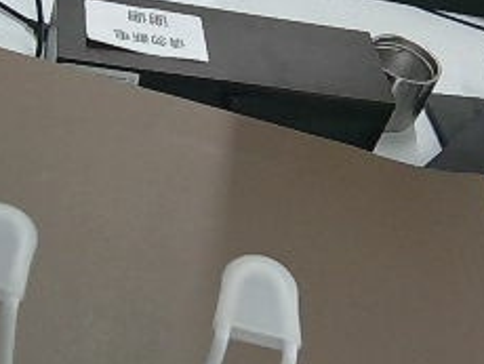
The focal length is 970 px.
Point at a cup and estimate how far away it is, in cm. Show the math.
Location: (411, 70)
Edge pixels: (403, 38), (415, 117)
Size in pixels = sqrt((415 - 403)^2 + (117 - 38)^2) = 80 px
Real size ≈ 6.3 cm
Depth = focal length * real size / size in pixels = 970 * 6.3 / 80 = 76.4 cm
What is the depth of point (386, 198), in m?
0.514
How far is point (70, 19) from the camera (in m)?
0.622
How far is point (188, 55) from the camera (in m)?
0.624
